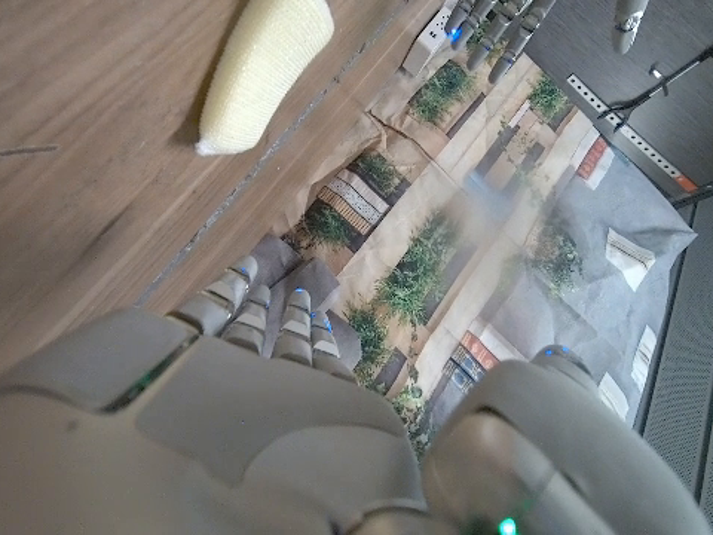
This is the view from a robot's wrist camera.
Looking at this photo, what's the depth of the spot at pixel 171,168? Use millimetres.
I'd estimate 198 millimetres.

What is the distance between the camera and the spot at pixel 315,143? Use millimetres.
Approximately 501 millimetres.

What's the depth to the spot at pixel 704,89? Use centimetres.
166.5 centimetres, roughly.

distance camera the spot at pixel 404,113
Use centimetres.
Approximately 76.2 centimetres.

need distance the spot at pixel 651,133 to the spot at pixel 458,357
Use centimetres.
Close to 195.7 centimetres.

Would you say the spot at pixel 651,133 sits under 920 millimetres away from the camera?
No.

